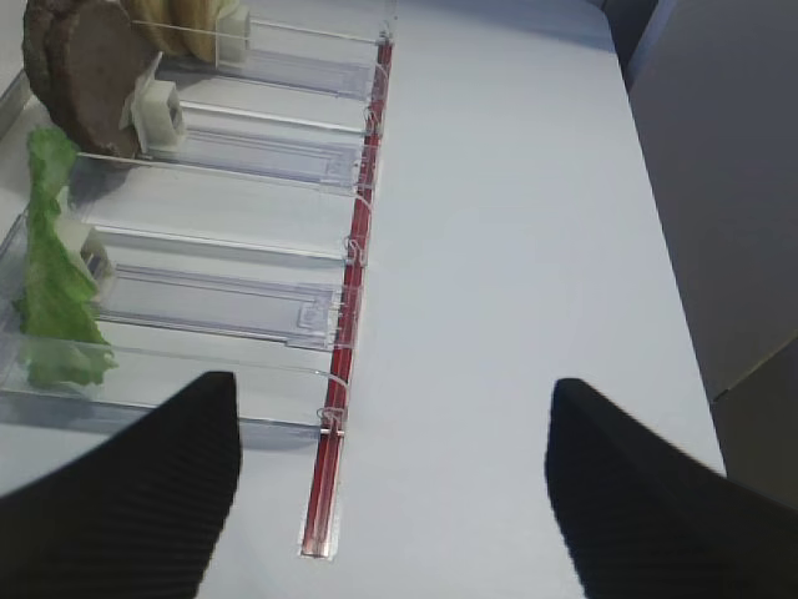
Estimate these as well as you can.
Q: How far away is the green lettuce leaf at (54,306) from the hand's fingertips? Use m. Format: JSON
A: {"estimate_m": 0.196}
